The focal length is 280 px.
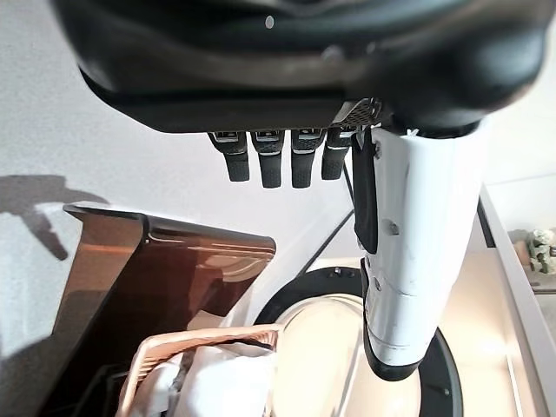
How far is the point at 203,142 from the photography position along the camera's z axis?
879mm

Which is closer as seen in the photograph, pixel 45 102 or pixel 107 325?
pixel 107 325

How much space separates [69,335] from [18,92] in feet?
1.536

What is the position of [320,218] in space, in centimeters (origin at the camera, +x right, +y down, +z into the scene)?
(18.7, 7.2, 144.2)

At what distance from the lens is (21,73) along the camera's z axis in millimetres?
530

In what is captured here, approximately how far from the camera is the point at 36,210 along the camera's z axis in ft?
1.677

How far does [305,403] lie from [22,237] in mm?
578

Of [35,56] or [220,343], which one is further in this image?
[35,56]

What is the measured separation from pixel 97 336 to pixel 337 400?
0.404m

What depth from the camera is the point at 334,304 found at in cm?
54.6

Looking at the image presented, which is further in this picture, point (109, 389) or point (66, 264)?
point (66, 264)

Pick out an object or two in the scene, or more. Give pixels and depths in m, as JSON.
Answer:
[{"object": "white cloth", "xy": [229, 382], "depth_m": 0.324}]

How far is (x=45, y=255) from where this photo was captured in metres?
0.512

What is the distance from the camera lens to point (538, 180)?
142.6 cm

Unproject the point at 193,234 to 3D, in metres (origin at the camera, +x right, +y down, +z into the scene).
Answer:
(-0.132, 0.044, 0.405)

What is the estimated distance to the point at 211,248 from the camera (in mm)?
437

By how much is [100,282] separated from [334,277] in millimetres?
490

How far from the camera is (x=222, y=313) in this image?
0.605 m
